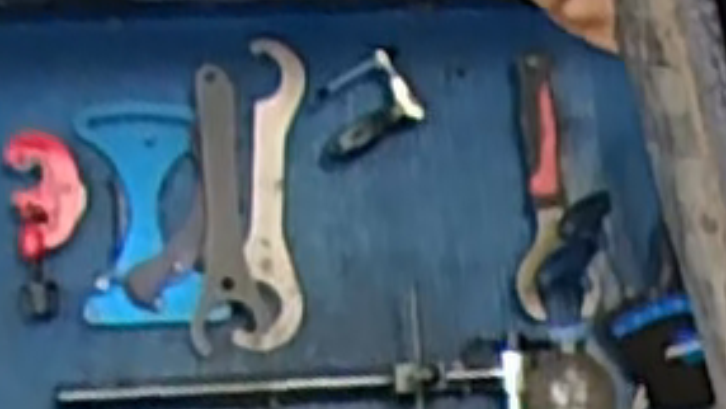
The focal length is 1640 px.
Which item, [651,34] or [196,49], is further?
[196,49]

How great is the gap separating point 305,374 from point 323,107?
232 millimetres

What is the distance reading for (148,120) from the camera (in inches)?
56.29

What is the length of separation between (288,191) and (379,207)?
0.08m

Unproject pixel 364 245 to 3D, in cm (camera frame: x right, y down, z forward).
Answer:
(0.1, 3.5, 139.9)

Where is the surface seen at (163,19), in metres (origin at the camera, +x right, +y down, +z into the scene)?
(-0.167, -0.156, 1.420)

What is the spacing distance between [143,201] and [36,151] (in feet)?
0.31

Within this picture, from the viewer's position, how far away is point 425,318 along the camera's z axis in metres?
1.40

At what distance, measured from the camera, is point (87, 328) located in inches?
53.54

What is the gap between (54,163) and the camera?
4.490ft

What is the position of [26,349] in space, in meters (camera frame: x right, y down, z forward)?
(-0.267, 0.116, 1.342)

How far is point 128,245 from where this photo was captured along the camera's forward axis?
4.520 ft

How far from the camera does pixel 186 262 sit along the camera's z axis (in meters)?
1.39

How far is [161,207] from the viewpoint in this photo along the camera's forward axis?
1.39 m

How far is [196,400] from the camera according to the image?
4.488 ft

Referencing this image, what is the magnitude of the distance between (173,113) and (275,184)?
0.11m

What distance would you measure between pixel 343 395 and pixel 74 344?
0.22 metres

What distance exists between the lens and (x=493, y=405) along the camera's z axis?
140.2 centimetres

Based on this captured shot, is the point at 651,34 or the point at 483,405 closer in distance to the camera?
the point at 651,34

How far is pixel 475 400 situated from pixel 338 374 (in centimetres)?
11.9

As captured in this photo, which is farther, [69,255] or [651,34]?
[69,255]
